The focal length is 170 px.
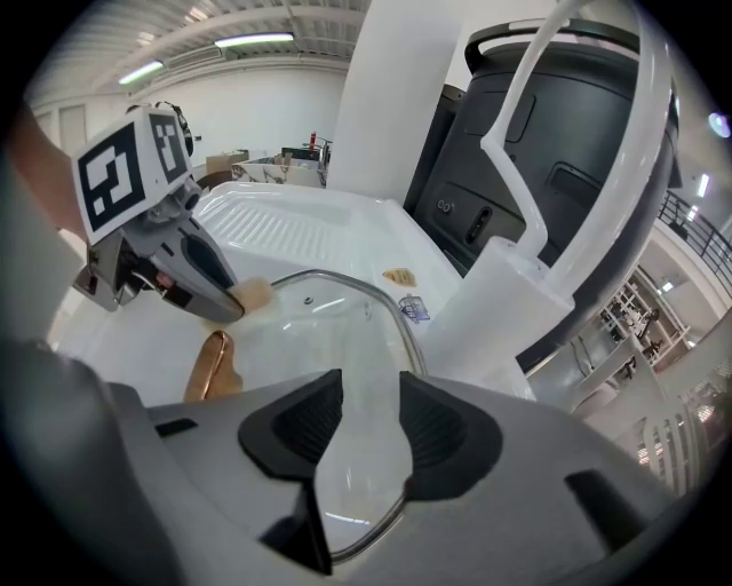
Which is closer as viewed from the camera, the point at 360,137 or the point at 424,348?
the point at 424,348

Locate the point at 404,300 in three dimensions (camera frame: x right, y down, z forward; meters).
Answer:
(0.042, 0.015, 0.204)

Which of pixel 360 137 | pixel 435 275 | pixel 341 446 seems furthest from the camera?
pixel 360 137

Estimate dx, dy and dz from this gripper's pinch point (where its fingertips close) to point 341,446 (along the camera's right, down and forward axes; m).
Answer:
(-0.018, 0.089, 0.014)

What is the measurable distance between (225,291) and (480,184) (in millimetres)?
485

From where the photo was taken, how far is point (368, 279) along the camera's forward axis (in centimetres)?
23.7

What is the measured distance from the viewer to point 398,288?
0.22m

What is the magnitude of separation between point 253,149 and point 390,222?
468.1cm

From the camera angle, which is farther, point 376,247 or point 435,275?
point 376,247

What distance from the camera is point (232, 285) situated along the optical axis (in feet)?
0.51

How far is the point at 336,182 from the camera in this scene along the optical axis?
1.470 ft

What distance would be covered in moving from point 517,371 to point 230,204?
56.3 centimetres

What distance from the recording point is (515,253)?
72 millimetres

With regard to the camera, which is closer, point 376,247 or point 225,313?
point 225,313

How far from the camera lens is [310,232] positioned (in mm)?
354

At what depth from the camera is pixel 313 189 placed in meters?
0.41

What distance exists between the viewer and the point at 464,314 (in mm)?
89

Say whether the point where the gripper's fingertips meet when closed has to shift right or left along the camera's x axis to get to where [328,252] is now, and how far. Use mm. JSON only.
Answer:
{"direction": "left", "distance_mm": 73}

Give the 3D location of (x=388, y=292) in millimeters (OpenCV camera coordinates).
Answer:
(23, 5, 211)

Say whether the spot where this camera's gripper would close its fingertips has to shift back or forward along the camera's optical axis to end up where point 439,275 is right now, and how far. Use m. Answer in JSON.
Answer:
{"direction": "forward", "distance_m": 0.125}

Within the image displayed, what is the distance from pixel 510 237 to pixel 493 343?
319 millimetres

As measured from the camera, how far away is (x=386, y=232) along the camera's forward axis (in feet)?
1.11

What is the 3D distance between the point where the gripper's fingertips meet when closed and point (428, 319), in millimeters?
110

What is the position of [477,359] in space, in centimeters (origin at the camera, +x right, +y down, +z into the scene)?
(6.2, 4.1, 8.5)

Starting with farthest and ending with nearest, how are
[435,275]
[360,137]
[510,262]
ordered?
1. [360,137]
2. [435,275]
3. [510,262]

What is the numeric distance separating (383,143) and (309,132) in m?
3.96

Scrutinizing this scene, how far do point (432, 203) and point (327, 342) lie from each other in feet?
1.52
